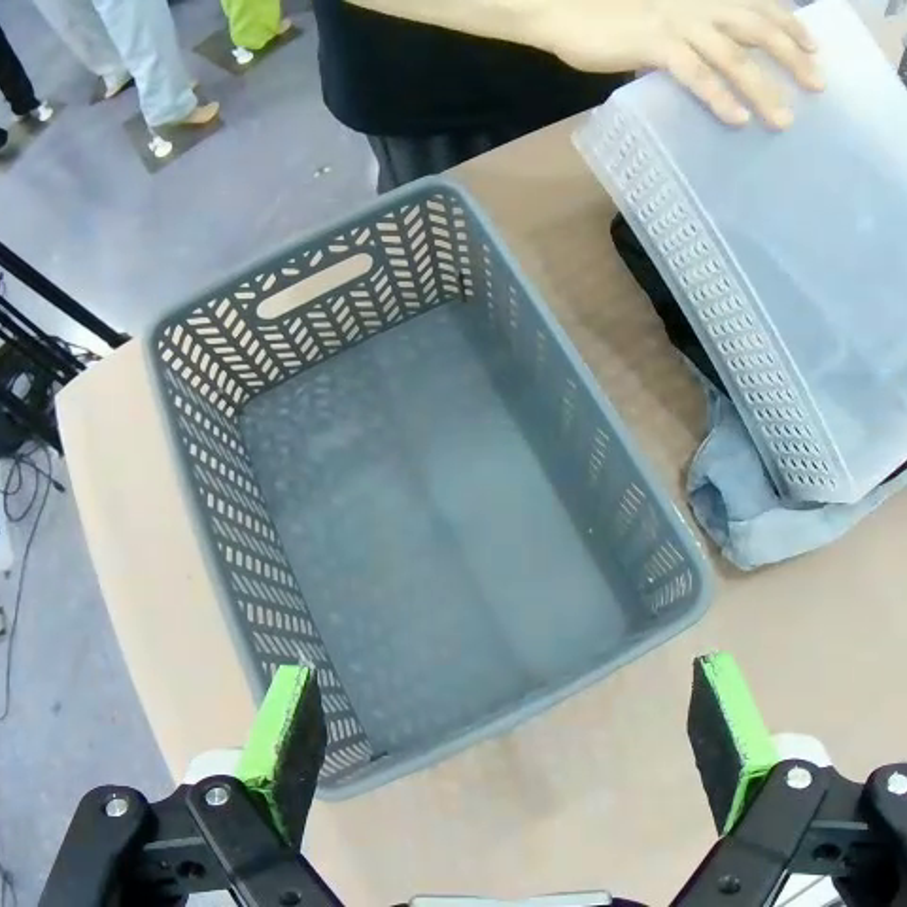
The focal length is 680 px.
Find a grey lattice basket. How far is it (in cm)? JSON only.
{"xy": [435, 518], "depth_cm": 45.5}
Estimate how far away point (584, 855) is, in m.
0.38
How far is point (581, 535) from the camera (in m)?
0.44
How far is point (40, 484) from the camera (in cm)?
149.4
